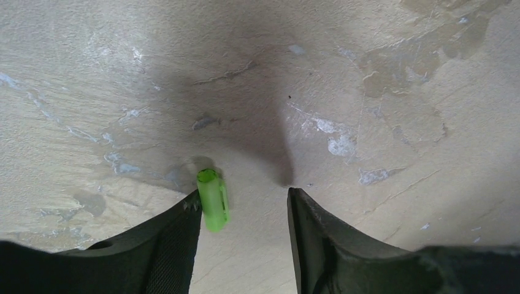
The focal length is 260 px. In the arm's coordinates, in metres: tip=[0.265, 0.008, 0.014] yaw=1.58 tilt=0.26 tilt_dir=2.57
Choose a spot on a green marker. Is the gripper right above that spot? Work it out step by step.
Green marker: pixel (211, 192)
Spot straight below the gripper: (249, 187)
Gap right in the image ≈ -0.021 m
Gap up in the image ≈ 0.005 m
Image right, in the arm's axes = (cos(yaw), sin(yaw)) = (cos(1.58), sin(1.58)) = (-0.009, 1.000)
Image up, in the arm's axes = (-sin(yaw), cos(yaw)) = (-1.000, -0.009)
Move = gap right · image right + gap up · image up = -0.021 · (-0.009, 1.000) + 0.005 · (-1.000, -0.009) = (-0.005, -0.021) m
Target = tip + move = (0.265, 0.008) + (-0.005, -0.021) = (0.260, -0.013) m
Length of the move = √((-0.005)² + (-0.021)²) = 0.022 m
Lined up (within 0.02 m)? 0.022 ≥ 0.02, so no
